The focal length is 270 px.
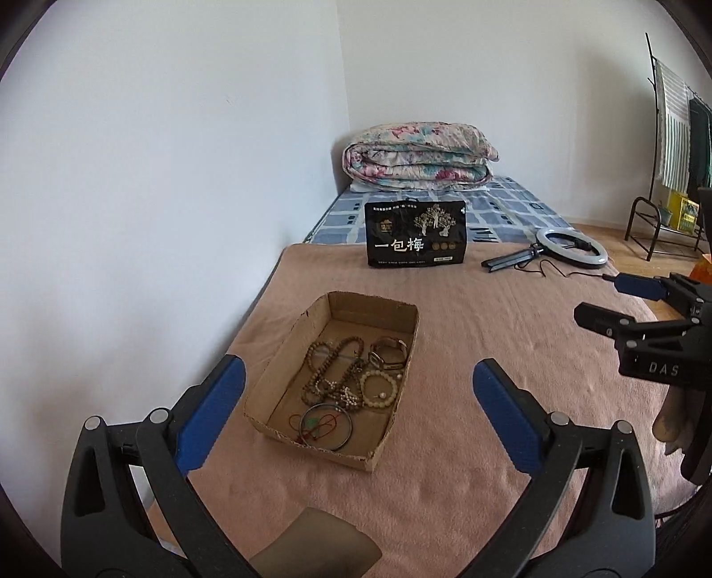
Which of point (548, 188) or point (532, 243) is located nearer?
point (532, 243)

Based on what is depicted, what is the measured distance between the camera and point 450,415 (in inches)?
12.59

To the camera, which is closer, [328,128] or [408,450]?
[408,450]

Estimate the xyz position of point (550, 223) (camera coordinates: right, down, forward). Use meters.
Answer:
(0.741, -0.219, 0.849)

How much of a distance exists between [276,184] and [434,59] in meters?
1.377

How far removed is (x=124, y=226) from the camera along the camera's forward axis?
0.254m

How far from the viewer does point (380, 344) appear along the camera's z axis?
42.2 cm

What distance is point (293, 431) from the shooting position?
31.4 centimetres

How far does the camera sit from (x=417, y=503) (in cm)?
22.7

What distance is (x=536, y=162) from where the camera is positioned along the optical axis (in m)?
1.423

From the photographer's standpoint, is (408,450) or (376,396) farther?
(376,396)

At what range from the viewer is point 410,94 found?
4.468ft

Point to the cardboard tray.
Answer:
(403, 356)

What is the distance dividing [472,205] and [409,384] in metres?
0.890

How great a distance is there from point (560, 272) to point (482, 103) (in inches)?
52.65

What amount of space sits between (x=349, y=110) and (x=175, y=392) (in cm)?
168.2

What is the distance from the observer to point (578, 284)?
50.8 cm

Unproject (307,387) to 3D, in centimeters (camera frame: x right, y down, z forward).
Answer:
(-7.1, 15.4, 37.3)
